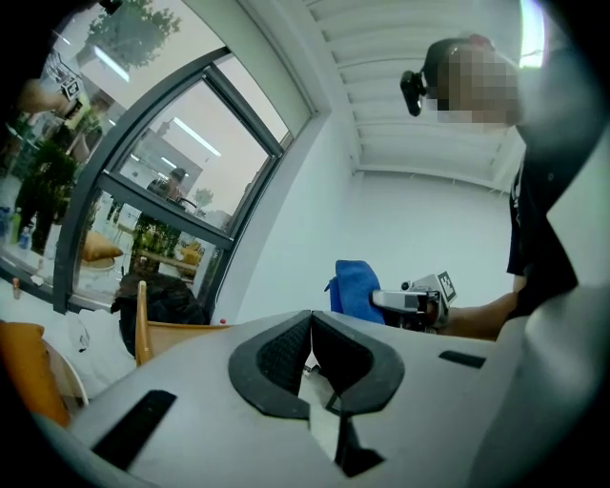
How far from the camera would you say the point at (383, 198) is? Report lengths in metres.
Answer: About 1.63 meters.
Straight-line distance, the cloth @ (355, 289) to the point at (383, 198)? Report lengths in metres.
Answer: About 1.78 meters.
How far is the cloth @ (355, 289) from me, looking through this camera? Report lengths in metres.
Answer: About 0.20 meters.
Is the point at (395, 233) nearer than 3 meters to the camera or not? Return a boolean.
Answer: True
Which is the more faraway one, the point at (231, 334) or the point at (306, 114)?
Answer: The point at (306, 114).
